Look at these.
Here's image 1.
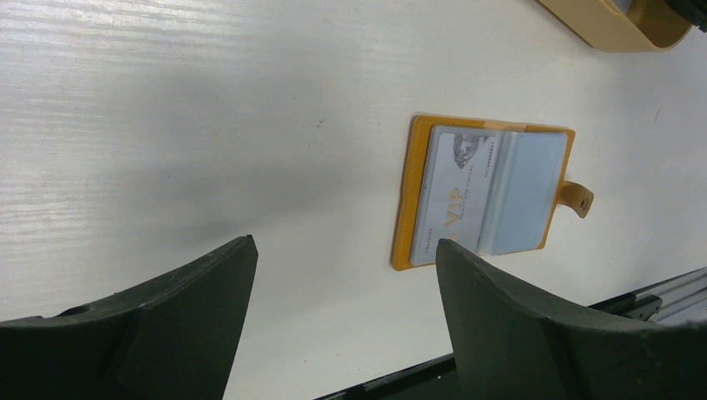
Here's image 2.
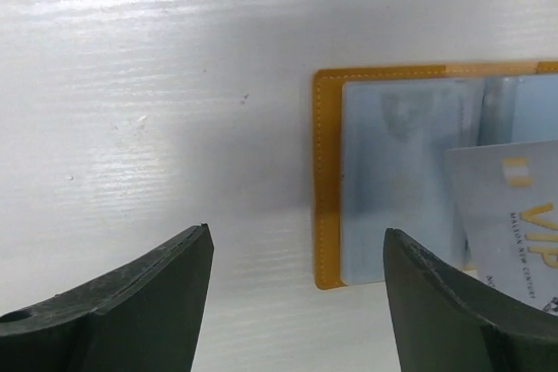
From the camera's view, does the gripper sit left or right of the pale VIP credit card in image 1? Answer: Left.
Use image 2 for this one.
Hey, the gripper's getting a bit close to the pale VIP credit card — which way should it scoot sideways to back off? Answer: Left.
